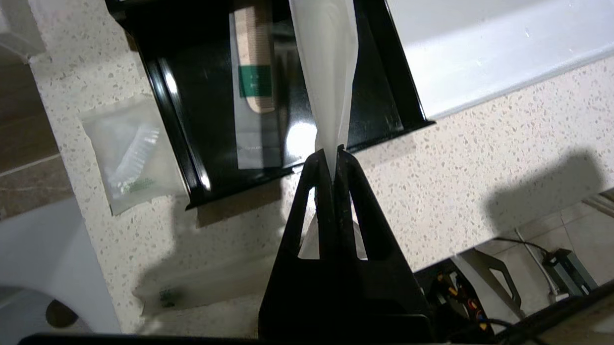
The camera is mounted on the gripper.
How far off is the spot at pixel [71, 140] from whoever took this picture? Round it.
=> About 28 cm
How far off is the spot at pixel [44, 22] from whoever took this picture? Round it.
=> About 29 cm
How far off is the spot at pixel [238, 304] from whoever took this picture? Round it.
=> About 28 cm
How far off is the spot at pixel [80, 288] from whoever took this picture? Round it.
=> About 48 cm
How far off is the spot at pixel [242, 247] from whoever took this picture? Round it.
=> About 29 cm
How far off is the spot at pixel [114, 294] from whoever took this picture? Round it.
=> About 27 cm
